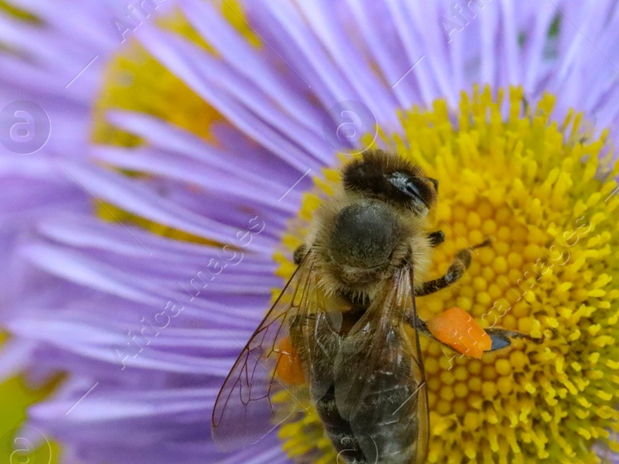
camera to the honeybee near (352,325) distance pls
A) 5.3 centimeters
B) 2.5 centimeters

A

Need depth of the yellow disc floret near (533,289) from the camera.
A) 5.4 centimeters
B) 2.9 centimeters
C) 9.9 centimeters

A

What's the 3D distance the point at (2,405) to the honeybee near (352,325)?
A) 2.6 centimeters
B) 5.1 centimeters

A

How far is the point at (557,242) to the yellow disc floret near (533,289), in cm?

0.2 centimeters

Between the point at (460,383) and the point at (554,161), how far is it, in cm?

1.0 centimeters

